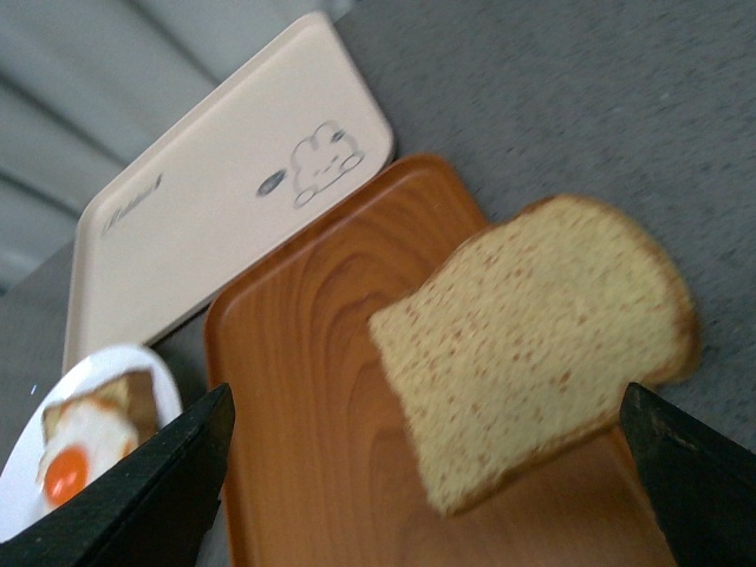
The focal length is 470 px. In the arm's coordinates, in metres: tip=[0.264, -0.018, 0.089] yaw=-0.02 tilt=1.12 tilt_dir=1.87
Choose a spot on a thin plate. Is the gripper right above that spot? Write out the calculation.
Thin plate: pixel (19, 489)
Spot straight below the gripper: (567, 475)
Offset right in the image ≈ -0.414 m
Offset up in the image ≈ 0.007 m, after correcting for the viewing angle (in raw pixels, the point is below the landing spot)
Image right, in the arm's axes = (cos(yaw), sin(yaw)) = (cos(-0.02), sin(-0.02)) = (1.000, -0.020)
Image up, in the arm's axes = (-sin(yaw), cos(yaw)) = (0.020, 1.000)
Move = offset right × image right + offset up × image up = -0.414 × (1.000, -0.020) + 0.007 × (0.020, 1.000) = (-0.414, 0.015) m
New position = tip + move = (0.264, -0.018) + (-0.414, 0.015) = (-0.150, -0.003) m
Distance to move = √((-0.414)² + 0.015²) = 0.414 m
Lined up (within 0.02 m)? 0.414 ≥ 0.02, so no
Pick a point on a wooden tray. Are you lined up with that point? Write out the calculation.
Wooden tray: pixel (324, 489)
Spot straight below the gripper: (567, 475)
Offset right in the image ≈ -0.133 m
Offset up in the image ≈ -0.001 m
Image right, in the arm's axes = (cos(yaw), sin(yaw)) = (cos(-0.02), sin(-0.02)) = (1.000, -0.020)
Image up, in the arm's axes = (-sin(yaw), cos(yaw)) = (0.020, 1.000)
Move = offset right × image right + offset up × image up = -0.133 × (1.000, -0.020) + (-0.001) × (0.020, 1.000) = (-0.133, 0.002) m
New position = tip + move = (0.264, -0.018) + (-0.133, 0.002) = (0.131, -0.016) m
Distance to move = √((-0.133)² + 0.002²) = 0.133 m
Lined up (within 0.02 m)? 0.133 ≥ 0.02, so no
